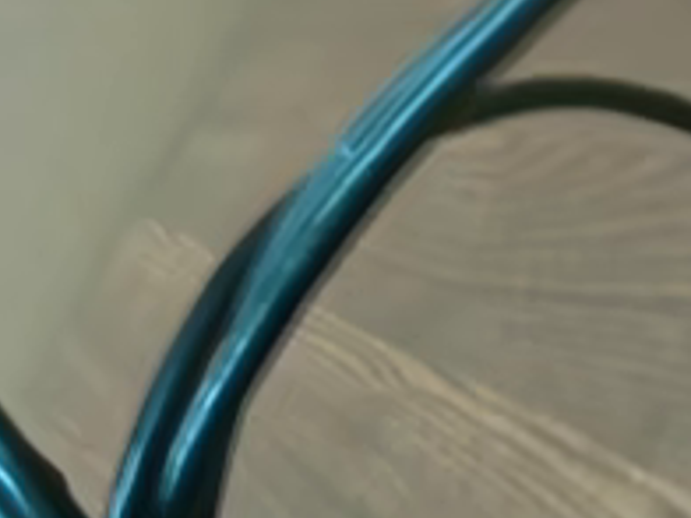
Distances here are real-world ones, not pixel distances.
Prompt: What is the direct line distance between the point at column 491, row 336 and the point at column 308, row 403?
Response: 128 mm.

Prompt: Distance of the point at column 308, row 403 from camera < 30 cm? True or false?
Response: False.

